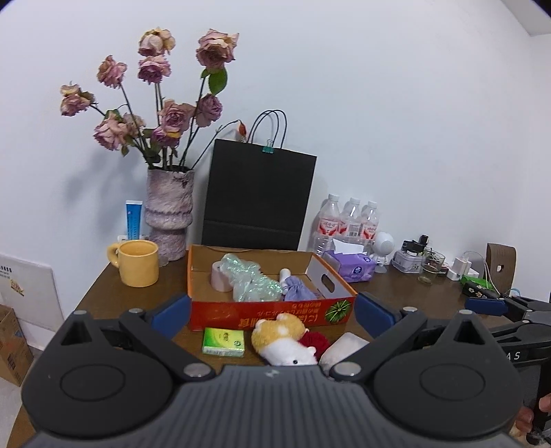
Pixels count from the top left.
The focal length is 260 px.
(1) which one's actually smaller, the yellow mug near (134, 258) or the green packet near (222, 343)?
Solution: the green packet
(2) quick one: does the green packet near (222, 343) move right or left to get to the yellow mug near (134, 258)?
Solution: left
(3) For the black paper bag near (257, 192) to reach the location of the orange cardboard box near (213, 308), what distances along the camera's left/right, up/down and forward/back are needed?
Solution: left: 0.060 m, down: 0.226 m, back: 0.221 m
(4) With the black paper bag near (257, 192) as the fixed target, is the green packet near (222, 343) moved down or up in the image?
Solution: up
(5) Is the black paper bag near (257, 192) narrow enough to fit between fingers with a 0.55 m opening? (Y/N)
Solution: Y
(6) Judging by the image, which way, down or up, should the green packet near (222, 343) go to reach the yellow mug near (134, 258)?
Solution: up
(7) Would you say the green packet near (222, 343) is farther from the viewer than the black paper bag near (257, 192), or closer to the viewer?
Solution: closer
